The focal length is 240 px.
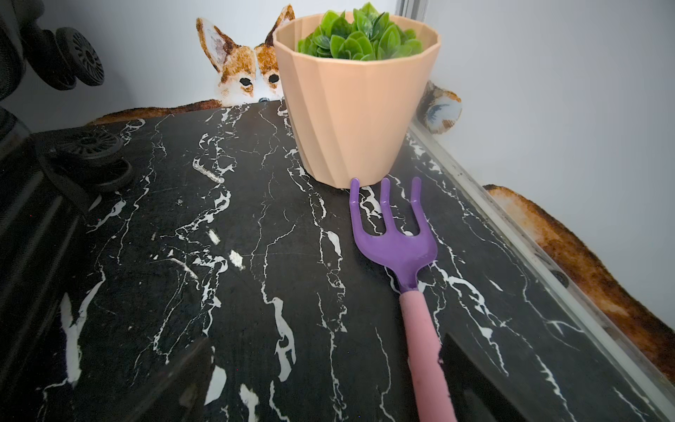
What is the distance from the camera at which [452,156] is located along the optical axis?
366mm

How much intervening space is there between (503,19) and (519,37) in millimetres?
30

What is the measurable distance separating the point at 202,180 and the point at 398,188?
0.721 ft

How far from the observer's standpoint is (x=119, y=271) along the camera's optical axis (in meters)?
0.198

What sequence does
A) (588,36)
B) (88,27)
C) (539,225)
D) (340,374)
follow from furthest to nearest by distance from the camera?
(88,27) > (539,225) > (588,36) > (340,374)

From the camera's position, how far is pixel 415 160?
287 mm

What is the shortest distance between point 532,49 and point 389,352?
30.6 cm

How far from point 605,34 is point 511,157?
0.114 m

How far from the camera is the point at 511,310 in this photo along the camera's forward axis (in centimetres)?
17.5

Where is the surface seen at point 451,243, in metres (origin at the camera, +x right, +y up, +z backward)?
(0.110, -0.025, -0.213)

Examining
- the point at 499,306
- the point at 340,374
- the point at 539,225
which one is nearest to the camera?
the point at 340,374

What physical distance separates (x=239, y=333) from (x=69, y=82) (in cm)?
34.0

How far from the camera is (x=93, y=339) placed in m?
0.165

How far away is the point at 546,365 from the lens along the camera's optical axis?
154 mm

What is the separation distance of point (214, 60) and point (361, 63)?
12.77 inches

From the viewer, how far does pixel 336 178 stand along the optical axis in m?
0.238

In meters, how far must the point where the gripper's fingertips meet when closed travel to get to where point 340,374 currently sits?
0.072

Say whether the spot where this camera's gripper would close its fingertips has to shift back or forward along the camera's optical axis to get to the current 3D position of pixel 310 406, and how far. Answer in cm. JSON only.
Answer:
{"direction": "forward", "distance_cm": 4.6}

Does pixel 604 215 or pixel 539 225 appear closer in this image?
pixel 604 215

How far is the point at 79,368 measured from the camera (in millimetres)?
154

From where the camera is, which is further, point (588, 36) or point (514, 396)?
point (588, 36)

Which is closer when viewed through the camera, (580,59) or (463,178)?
(580,59)

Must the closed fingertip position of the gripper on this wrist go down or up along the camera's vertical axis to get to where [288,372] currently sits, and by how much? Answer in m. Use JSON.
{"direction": "down", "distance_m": 0.045}

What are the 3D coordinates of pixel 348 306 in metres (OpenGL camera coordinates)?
(0.015, -0.065, -0.178)

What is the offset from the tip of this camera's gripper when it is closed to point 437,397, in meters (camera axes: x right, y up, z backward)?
(0.058, -0.041, -0.031)

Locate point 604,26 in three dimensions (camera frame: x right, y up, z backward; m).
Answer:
(0.226, 0.143, -0.194)

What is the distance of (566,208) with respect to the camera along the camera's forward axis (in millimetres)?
237
